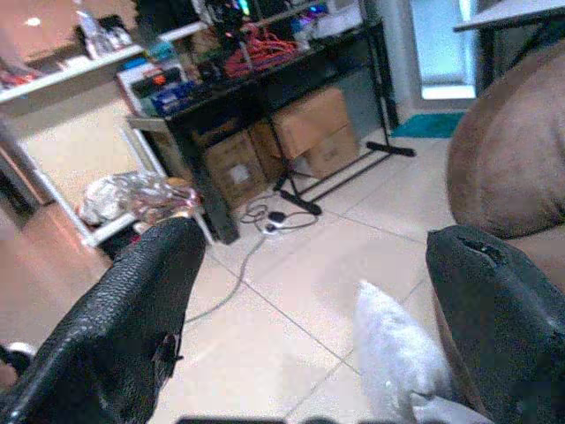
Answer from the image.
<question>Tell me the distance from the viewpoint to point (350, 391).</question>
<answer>38.2 inches.</answer>
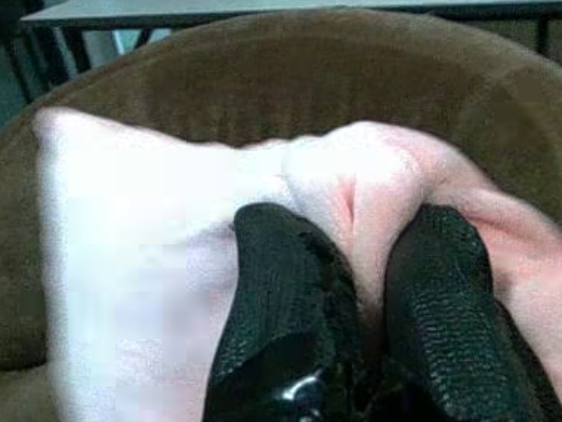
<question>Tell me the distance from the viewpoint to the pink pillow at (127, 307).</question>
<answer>5.0 inches.</answer>
